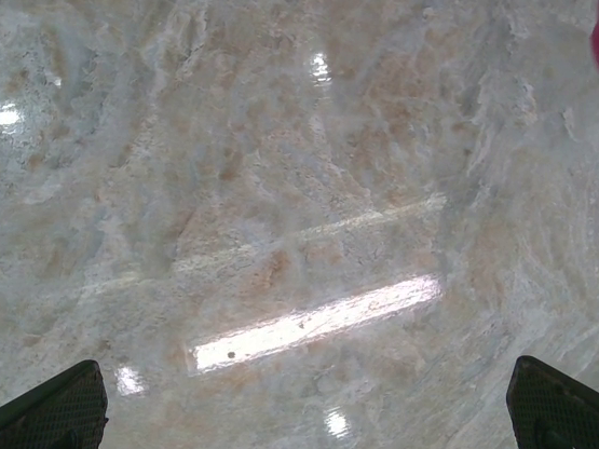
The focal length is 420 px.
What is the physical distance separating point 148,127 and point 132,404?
0.155 metres

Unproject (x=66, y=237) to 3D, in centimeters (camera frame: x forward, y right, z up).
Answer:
(20.5, -11.4, -0.7)

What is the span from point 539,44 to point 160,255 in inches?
9.94

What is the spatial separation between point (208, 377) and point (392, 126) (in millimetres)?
181

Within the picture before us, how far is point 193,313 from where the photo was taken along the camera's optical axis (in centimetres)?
23.5

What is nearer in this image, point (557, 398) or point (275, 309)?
point (557, 398)

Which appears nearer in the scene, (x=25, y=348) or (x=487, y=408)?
(x=25, y=348)

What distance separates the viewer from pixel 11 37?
0.178 m

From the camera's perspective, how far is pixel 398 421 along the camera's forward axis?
30.5cm

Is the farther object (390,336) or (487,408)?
(487,408)

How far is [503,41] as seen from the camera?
9.73 inches

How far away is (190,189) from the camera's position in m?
0.217

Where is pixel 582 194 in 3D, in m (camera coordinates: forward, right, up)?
(0.298, 0.201, 0.021)

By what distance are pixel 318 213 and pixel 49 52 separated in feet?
0.489

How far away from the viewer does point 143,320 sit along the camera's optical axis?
22.7 centimetres

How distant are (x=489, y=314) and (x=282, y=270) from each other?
0.535 feet

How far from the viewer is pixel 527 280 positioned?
30.4 centimetres

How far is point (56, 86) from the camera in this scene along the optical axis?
0.188 meters

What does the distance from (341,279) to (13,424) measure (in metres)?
0.204

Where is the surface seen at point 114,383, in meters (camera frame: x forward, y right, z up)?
(0.232, -0.103, -0.089)

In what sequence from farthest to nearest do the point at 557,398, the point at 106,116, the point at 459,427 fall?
the point at 459,427
the point at 106,116
the point at 557,398

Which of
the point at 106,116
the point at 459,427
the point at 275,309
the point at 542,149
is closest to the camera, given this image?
the point at 106,116

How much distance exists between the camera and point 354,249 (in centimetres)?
25.5
